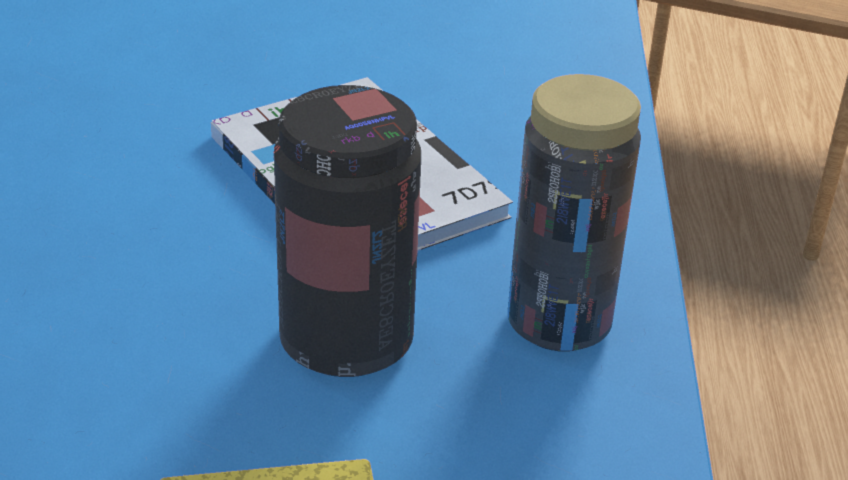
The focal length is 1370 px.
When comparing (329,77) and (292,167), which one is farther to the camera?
(329,77)

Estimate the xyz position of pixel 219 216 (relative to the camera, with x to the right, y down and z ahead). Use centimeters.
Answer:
(-13.1, -1.5, 87.6)

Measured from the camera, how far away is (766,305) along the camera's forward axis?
2.309m

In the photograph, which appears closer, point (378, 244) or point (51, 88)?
point (378, 244)

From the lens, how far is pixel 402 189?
2.271ft

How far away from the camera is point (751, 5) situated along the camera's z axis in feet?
7.194

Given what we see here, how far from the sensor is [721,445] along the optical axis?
6.676ft

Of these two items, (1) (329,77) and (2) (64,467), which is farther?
(1) (329,77)

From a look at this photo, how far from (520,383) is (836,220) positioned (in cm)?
190.0

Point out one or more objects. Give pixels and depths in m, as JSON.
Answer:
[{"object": "jar", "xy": [347, 228], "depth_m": 0.691}]

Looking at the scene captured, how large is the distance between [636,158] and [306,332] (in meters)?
0.199

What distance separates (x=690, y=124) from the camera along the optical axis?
277.6 cm

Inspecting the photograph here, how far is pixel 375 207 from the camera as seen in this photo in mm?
687

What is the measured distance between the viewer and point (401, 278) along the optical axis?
0.728 metres

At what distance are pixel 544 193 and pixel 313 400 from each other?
0.167 meters

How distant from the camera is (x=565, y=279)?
744mm

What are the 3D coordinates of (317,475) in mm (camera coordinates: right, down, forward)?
(-50, 111, 644)

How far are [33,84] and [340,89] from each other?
0.372 meters
